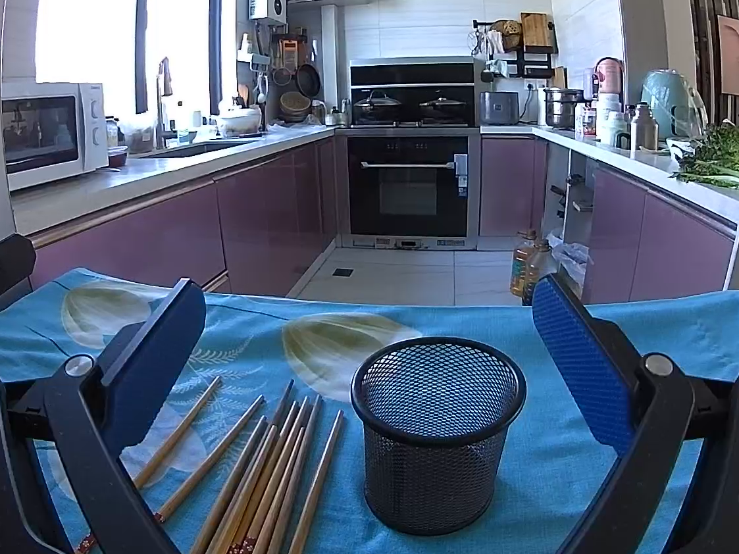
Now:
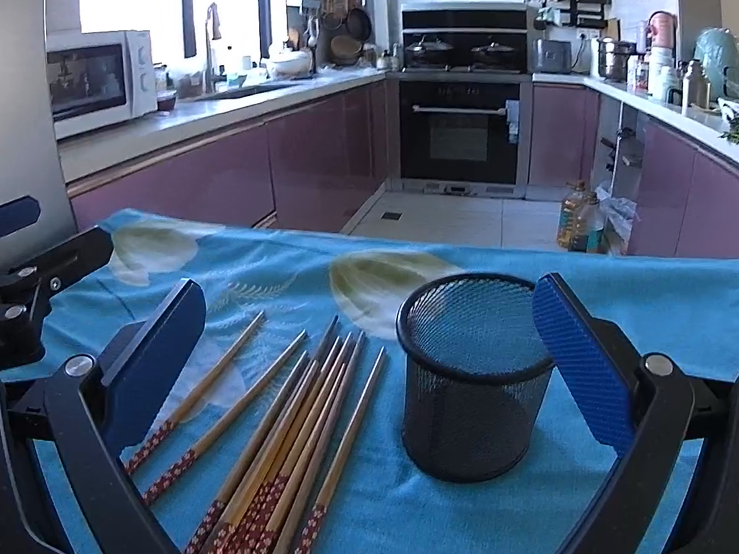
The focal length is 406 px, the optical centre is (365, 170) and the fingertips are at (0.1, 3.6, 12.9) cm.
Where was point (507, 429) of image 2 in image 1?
[469, 484]
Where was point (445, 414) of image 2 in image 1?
[405, 475]
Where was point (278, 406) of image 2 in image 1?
[239, 470]
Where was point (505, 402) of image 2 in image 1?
[465, 460]
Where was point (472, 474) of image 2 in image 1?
[438, 528]
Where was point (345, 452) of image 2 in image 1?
[310, 512]
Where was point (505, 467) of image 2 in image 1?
[470, 519]
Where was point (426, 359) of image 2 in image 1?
[383, 425]
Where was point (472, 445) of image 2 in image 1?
[435, 501]
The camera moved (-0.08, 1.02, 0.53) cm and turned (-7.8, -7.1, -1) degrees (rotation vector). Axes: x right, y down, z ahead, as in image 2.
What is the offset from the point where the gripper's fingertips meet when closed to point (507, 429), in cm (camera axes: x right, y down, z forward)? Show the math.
Match in image 1: (469, 484)
Lens distortion: too large to triangulate
Depth ≈ 16.1 cm
Right of the camera ≈ 7.0 cm
Down from the camera ≈ 12.7 cm
From the fingertips = (right, down, depth) - fingertips = (7.0, 12.7, 16.1) - (0.1, 3.6, 12.9) = (6.9, 9.1, 3.2) cm
Between the fingers? no
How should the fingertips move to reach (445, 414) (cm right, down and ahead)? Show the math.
Match in image 1: (405, 475)
Lens distortion: too large to triangulate
Depth ≈ 16.5 cm
Right of the camera ≈ 3.8 cm
Down from the camera ≈ 11.6 cm
From the fingertips = (right, down, depth) - fingertips = (3.8, 11.6, 16.5) - (0.1, 3.6, 12.9) = (3.7, 8.0, 3.6) cm
Between the fingers? no
